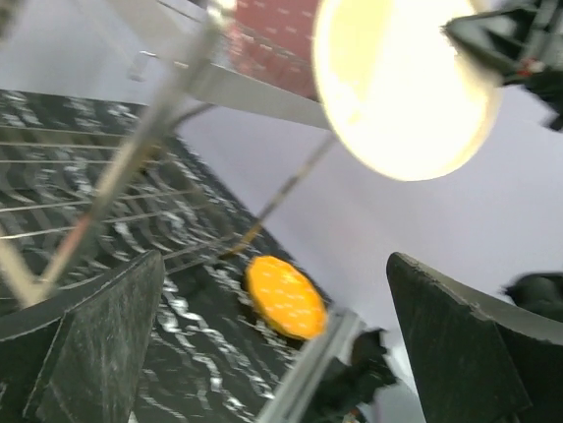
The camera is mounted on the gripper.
[INFO] estimated depth of pixel (x=259, y=253) (mm): 861
[INFO] nearer of pixel (x=297, y=388) and pixel (x=230, y=3): pixel (x=230, y=3)
[INFO] front-most of pixel (x=36, y=349), pixel (x=474, y=211): pixel (x=36, y=349)
[INFO] greater camera distance (pixel (x=187, y=87), pixel (x=465, y=81)): pixel (x=465, y=81)
[INFO] estimated 3D distance, pixel (x=230, y=3) to pixel (x=36, y=349) (mm): 233
